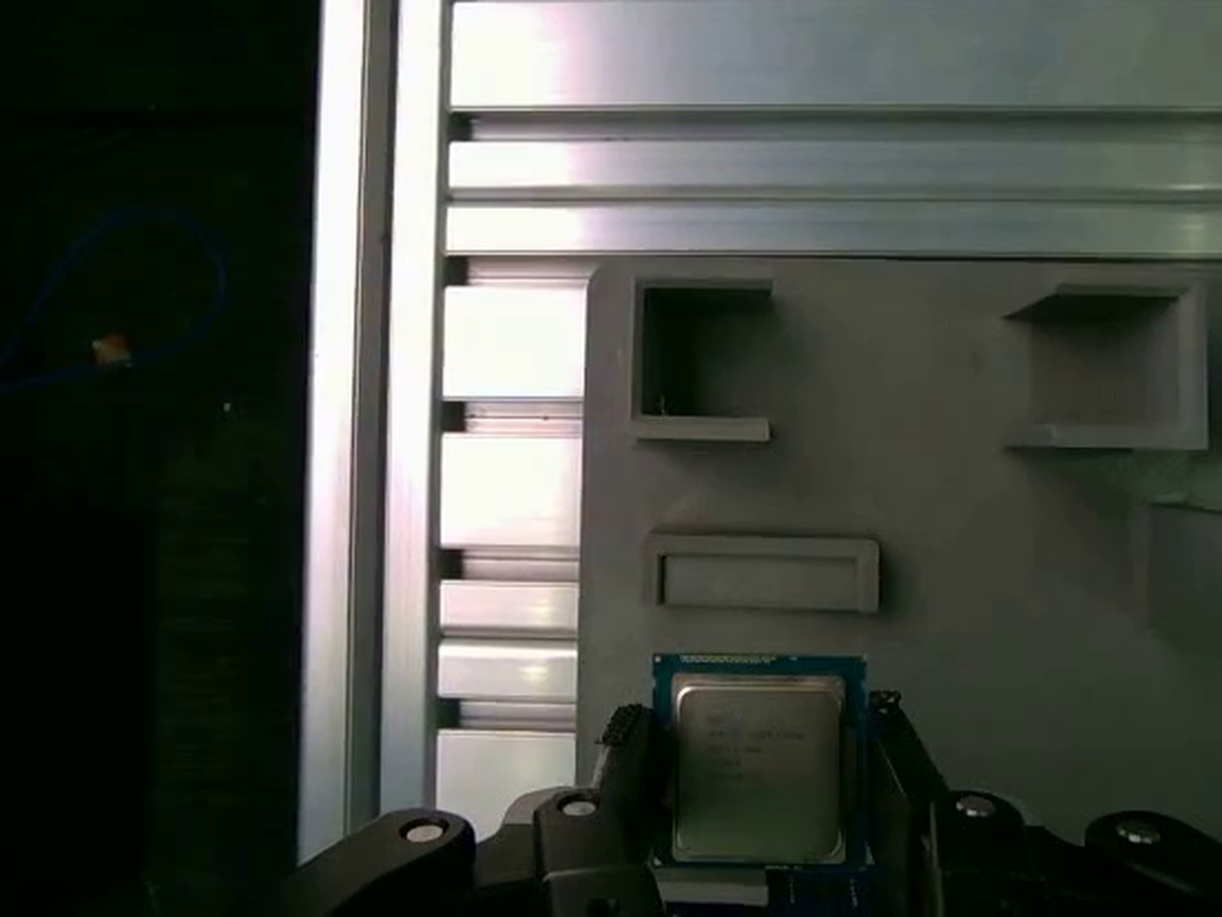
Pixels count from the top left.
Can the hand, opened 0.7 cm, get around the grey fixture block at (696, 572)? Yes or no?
No.

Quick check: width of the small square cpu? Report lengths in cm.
2.9 cm.

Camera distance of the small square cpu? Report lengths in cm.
14.1 cm.

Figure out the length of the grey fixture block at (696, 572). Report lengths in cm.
5.6 cm.

